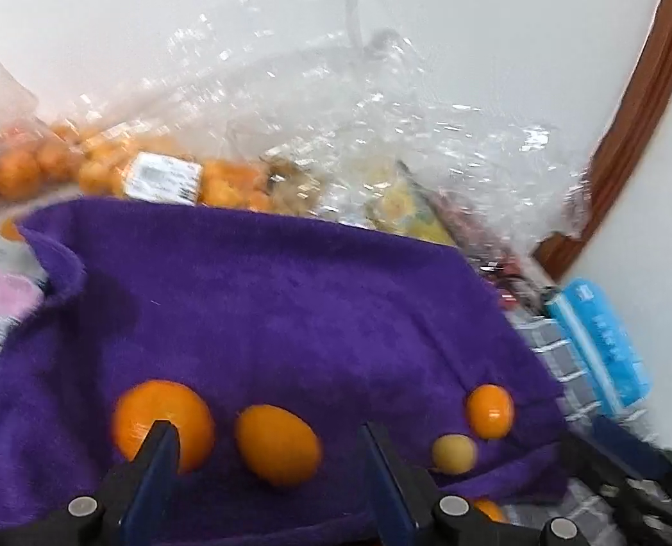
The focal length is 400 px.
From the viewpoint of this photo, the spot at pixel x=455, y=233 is 38 cm away.
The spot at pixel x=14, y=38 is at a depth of 21 cm.
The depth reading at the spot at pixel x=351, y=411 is 21 cm.
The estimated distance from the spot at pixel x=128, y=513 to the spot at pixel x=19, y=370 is 9 cm.
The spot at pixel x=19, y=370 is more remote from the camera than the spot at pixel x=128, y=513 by 5 cm.
